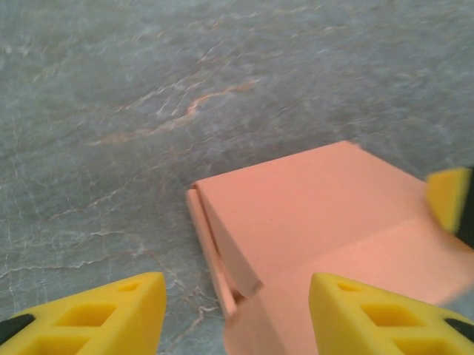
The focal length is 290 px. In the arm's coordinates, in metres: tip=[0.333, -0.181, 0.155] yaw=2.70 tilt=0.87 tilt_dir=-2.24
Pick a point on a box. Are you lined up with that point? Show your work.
Box: pixel (311, 214)
Going straight down, the gripper lands at: (191, 293)
Offset right in the picture ≈ 0.061 m
Offset up in the picture ≈ 0.042 m
Picture right, in the arm's axes = (cos(yaw), sin(yaw)) = (cos(2.70), sin(2.70)) = (-0.904, 0.427)
Picture up, in the arm's axes = (-sin(yaw), cos(yaw)) = (-0.427, -0.904)
Move = offset right × picture right + offset up × picture up = 0.061 × (-0.904, 0.427) + 0.042 × (-0.427, -0.904) = (-0.073, -0.012) m
New position = tip + move = (0.333, -0.181) + (-0.073, -0.012) = (0.260, -0.193) m
Distance to move = √((-0.073)² + (-0.012)²) = 0.074 m
Lined up (within 0.02 m)? 0.074 ≥ 0.02, so no
